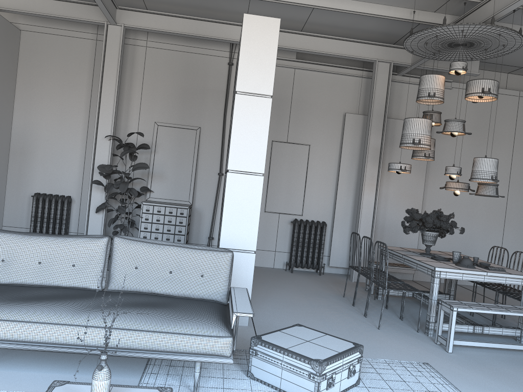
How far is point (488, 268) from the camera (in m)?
5.36
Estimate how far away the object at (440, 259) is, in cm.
576.2
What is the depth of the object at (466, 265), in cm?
567.7
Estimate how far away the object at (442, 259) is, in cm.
576.7
